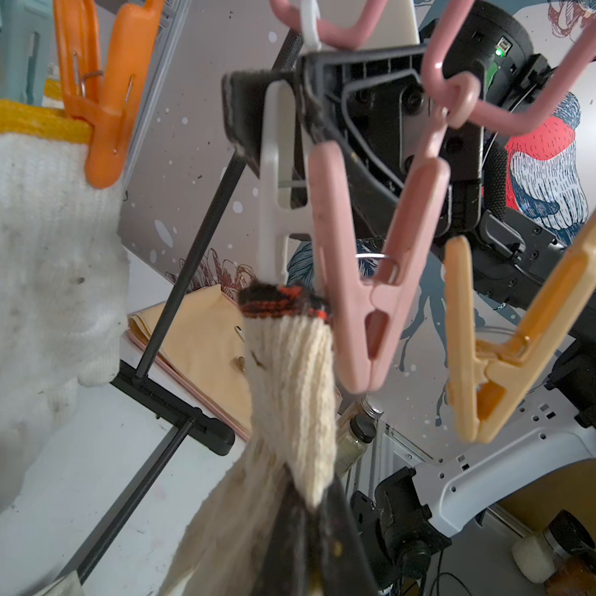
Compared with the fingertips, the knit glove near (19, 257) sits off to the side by 11cm left.
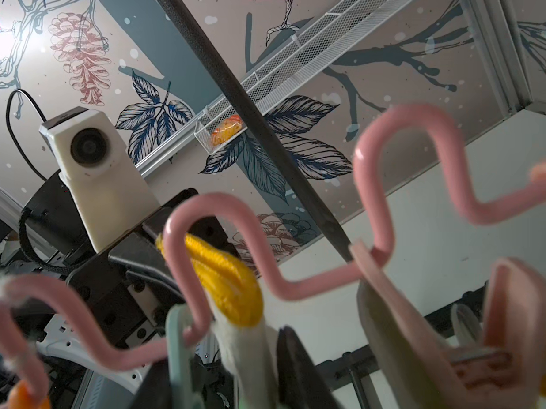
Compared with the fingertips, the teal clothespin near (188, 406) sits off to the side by 1cm left.
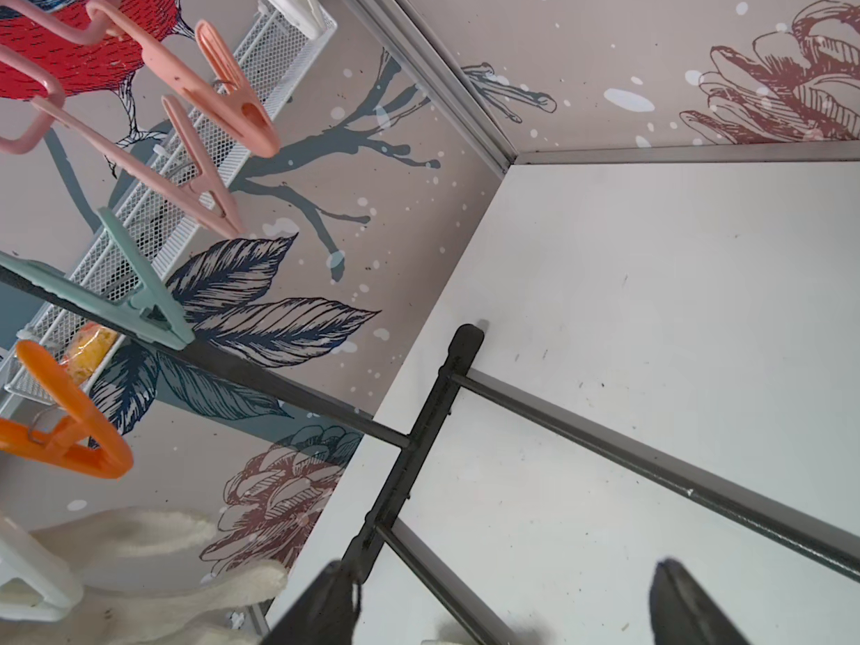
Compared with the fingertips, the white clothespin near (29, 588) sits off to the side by 18cm left.
